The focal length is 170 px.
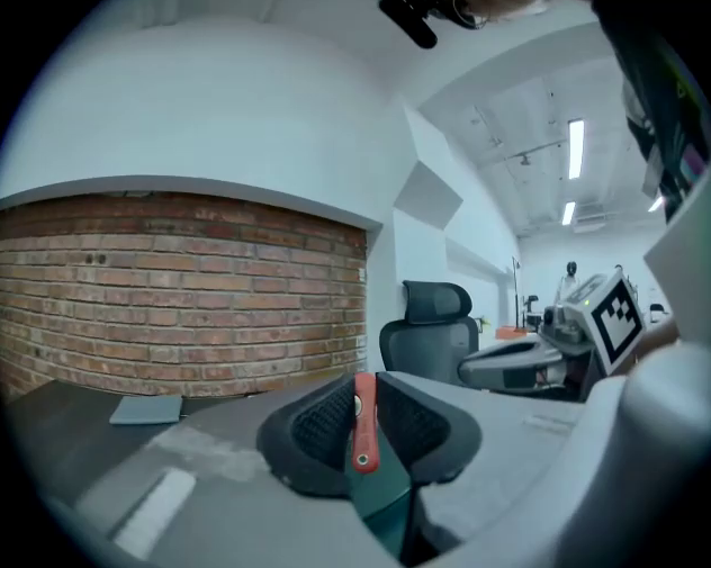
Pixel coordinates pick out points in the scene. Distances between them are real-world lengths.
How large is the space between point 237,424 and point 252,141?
2.353 ft

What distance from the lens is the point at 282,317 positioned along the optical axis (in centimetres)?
57.4

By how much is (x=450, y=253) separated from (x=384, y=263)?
2.703 feet

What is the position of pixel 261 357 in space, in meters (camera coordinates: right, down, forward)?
(-0.325, 0.252, 0.517)

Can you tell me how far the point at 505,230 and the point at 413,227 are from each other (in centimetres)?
292.8

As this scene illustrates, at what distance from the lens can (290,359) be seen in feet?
1.872

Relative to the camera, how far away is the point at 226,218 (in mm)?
489

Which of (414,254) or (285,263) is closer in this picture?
(285,263)

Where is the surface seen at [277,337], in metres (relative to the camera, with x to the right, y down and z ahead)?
(-0.277, 0.191, 0.555)

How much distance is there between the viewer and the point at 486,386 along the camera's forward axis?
124 millimetres

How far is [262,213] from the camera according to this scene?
1.836 ft

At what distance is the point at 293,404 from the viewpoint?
61 millimetres

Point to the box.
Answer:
(383,501)

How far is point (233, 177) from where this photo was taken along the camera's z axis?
15.45 inches

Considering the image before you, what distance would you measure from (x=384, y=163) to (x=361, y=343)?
840 millimetres

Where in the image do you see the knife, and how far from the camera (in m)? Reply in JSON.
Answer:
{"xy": [362, 427], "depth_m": 0.086}

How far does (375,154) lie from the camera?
721 mm

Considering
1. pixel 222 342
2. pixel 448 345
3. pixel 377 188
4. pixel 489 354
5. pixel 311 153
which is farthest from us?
pixel 377 188

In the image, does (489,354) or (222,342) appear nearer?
(489,354)
